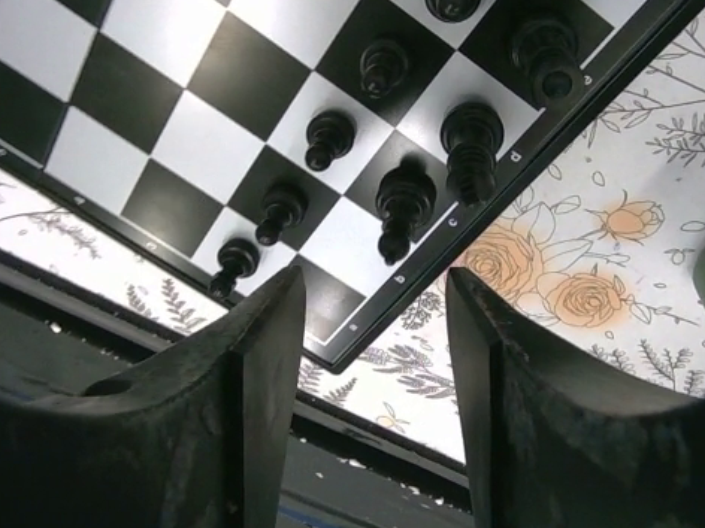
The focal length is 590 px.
Holding the chessboard at (268,58) in place, does the gripper have to shift left to align with it horizontally?
Answer: yes
Which way do you shift the gripper sideways to narrow the gap between it and the black pawn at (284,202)?
Answer: left
Could you check whether the gripper is right or left of the black chessman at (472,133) in this image?
Answer: left
In the image, is the black pawn up or down from the chessboard at (268,58)?
Answer: down
